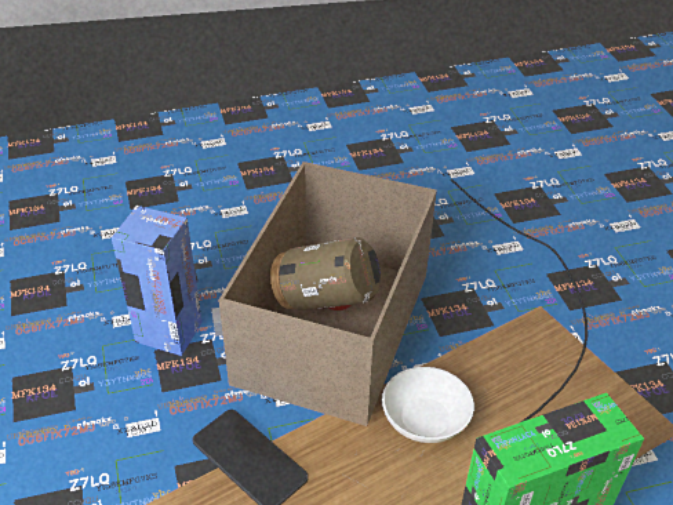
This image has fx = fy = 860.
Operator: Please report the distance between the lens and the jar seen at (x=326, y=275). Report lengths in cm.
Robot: 114.1 cm from the camera.
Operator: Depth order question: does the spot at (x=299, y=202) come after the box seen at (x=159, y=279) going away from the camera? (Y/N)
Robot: Y
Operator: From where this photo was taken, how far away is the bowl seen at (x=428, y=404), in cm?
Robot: Close to 115.4 cm.
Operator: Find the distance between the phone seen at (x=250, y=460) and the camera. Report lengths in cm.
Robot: Its depth is about 107.9 cm.
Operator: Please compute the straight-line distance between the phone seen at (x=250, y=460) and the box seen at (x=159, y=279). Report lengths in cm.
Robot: Around 26.3 cm, point to point.
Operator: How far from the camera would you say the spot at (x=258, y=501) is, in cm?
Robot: 103.6 cm or so.
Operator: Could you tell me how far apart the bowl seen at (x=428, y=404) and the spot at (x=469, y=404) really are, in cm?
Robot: About 5.9 cm, straight-line.
